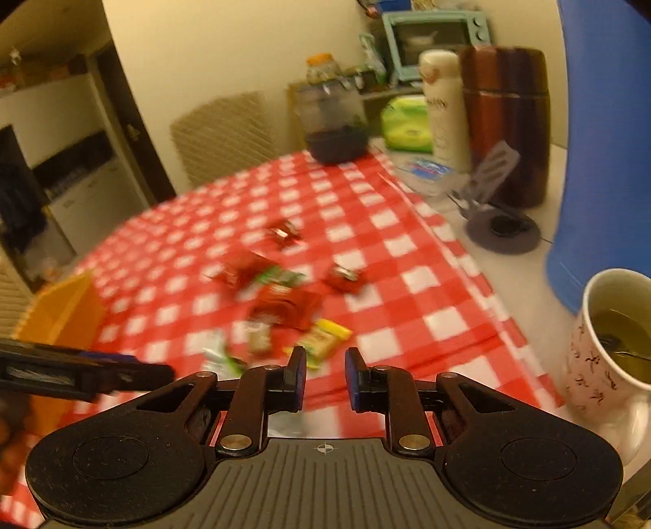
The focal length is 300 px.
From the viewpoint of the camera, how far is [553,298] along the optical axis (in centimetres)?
20.9

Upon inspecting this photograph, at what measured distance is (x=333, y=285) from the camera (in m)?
0.28

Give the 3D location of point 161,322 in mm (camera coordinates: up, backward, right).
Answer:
(-49, -321, -193)

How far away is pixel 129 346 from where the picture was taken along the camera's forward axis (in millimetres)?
305

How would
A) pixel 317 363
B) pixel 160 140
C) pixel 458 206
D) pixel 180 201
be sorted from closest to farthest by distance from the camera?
pixel 317 363
pixel 458 206
pixel 180 201
pixel 160 140

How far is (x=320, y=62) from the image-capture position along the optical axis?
1.01m

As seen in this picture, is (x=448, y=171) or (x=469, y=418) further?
(x=448, y=171)

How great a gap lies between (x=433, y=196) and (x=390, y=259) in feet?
0.45

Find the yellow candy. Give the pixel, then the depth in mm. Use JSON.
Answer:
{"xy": [326, 338], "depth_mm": 235}

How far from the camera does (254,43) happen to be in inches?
41.04

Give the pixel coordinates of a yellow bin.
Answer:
(61, 313)

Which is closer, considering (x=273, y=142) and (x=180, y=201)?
(x=180, y=201)

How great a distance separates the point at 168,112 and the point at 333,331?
1.50 metres

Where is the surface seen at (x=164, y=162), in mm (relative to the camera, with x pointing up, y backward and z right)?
(620, -1352, -840)

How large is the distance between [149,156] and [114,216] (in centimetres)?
81.7

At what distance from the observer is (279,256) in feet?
1.17

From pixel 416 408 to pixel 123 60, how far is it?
5.838 ft

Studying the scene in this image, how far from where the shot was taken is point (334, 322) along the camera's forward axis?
0.849 feet

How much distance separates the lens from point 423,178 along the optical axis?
36.4 cm
